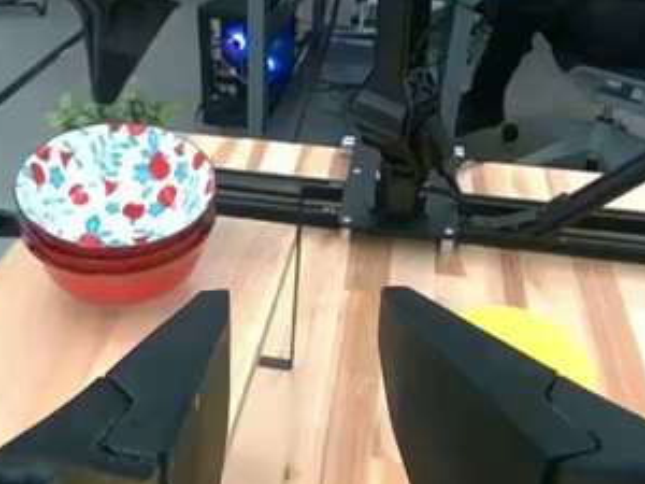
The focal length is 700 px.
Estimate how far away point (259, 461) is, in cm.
51.8
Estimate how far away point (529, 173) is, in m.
0.863
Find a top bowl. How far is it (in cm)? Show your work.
Position in the image: (117, 181)
Edge pixels: (16, 189), (213, 189)
Span in pixels = 213 - 16 = 197 px
Real span ≈ 11.9 cm
Depth = focal length · real span / span in pixels = 700 · 11.9 / 197 = 42.3 cm
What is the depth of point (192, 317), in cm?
9.3
